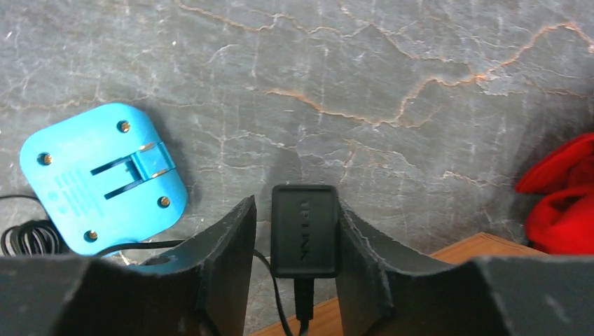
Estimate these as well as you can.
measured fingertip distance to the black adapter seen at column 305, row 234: 3.0 cm
